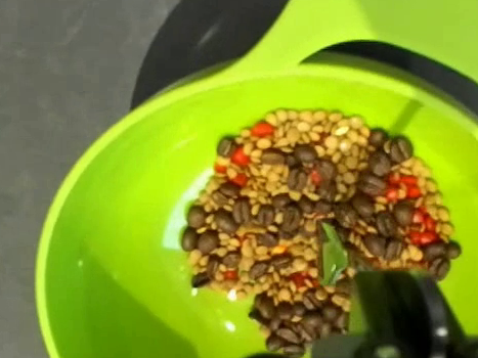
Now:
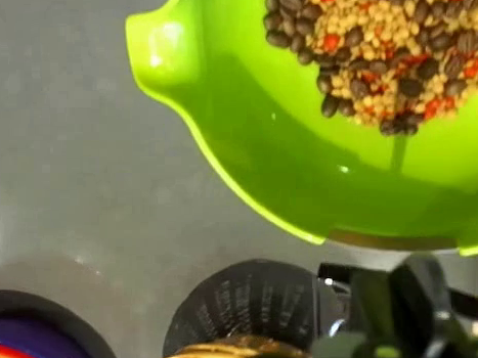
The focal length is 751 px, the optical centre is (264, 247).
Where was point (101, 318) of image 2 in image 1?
out of view
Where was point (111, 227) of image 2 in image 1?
out of view
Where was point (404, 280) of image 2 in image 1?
on the gripper
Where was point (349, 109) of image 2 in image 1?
out of view
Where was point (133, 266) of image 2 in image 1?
out of view
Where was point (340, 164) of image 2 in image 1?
out of view
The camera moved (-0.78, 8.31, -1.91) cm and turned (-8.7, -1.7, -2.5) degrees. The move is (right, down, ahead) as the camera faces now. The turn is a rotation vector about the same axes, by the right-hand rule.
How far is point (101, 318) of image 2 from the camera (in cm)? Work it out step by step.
Same point in image 1: out of view, so can't triangulate
Depth: about 54.3 cm
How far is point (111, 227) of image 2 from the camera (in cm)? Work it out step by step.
Same point in image 1: out of view, so can't triangulate
Depth: about 49.2 cm
